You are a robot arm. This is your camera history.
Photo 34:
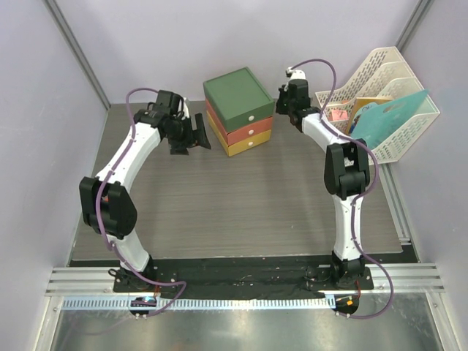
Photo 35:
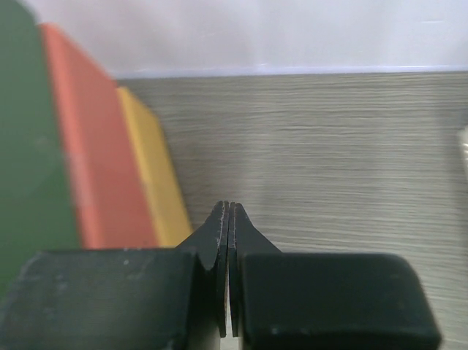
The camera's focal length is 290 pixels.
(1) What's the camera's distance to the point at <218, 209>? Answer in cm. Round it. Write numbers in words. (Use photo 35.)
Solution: thirteen centimetres
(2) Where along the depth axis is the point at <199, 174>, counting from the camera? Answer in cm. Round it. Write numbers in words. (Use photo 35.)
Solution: twenty-nine centimetres
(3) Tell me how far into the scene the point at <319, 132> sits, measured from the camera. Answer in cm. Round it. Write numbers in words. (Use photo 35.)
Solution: twenty-seven centimetres
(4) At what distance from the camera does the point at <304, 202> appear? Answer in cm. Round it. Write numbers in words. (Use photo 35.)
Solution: twenty-six centimetres
